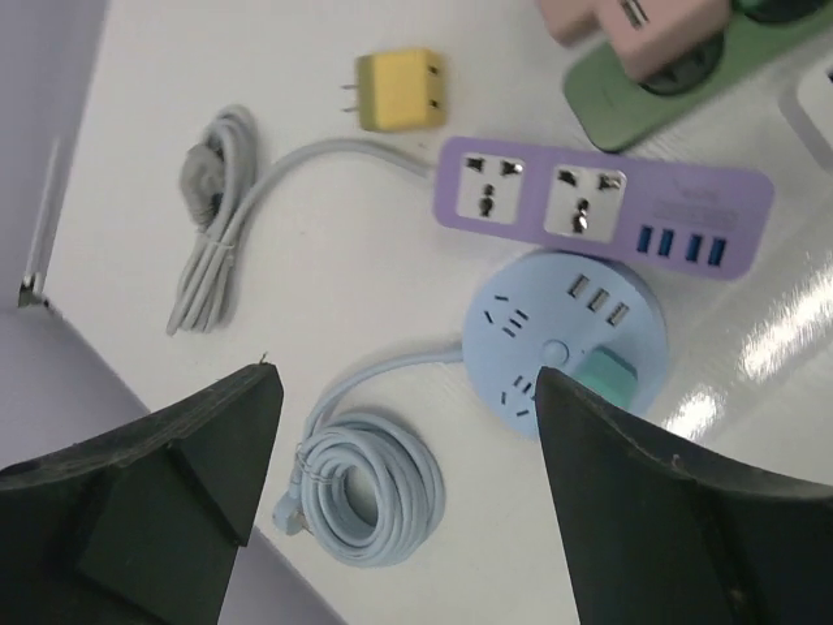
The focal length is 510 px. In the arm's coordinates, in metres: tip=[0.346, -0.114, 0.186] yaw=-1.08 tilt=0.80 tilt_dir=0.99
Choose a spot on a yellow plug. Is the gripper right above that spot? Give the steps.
Yellow plug: at (400, 85)
Where the gripper would land: (534, 300)
Gap right in the image ≈ -0.080 m
Gap up in the image ≈ 0.115 m
Image right, in the arm's axes = (cos(yaw), sin(yaw)) = (cos(-1.08), sin(-1.08)) = (0.471, -0.882)
Image up, in the arm's axes = (-sin(yaw), cos(yaw)) = (0.882, 0.471)
Move = gap right × image right + gap up × image up = -0.080 × (0.471, -0.882) + 0.115 × (0.882, 0.471) = (0.064, 0.125) m
Target = tip + move = (0.346, -0.114) + (0.064, 0.125) = (0.410, 0.011) m
Distance to move = √(0.064² + 0.125²) = 0.140 m
Lined up (within 0.02 m)? 0.140 ≥ 0.02, so no
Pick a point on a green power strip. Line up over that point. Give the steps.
Green power strip: at (617, 111)
Where the gripper would land: (534, 300)
Gap right in the image ≈ 0.036 m
Gap up in the image ≈ 0.093 m
Image right, in the arm's axes = (cos(yaw), sin(yaw)) = (cos(-1.08), sin(-1.08)) = (0.471, -0.882)
Image up, in the arm's axes = (-sin(yaw), cos(yaw)) = (0.882, 0.471)
Move = gap right × image right + gap up × image up = 0.036 × (0.471, -0.882) + 0.093 × (0.882, 0.471) = (0.099, 0.012) m
Target = tip + move = (0.346, -0.114) + (0.099, 0.012) = (0.445, -0.102) m
Distance to move = √(0.099² + 0.012²) = 0.100 m
Lined up already (within 0.02 m)? 0.100 ≥ 0.02, so no
